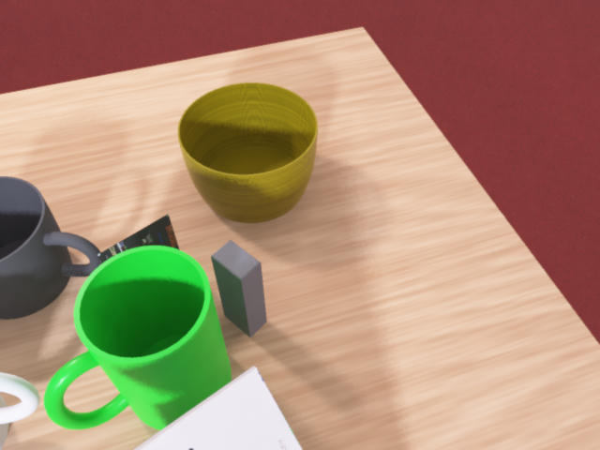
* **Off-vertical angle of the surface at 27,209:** 3°
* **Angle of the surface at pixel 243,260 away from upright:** 90°
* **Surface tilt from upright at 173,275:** 0°
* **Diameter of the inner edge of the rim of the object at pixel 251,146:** 115 millimetres
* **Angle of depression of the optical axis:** 52°
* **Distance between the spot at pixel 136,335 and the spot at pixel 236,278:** 89 millimetres
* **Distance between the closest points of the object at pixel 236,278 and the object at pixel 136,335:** 19 millimetres
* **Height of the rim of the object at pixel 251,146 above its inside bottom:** 69 millimetres
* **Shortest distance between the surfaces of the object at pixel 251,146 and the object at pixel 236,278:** 70 millimetres
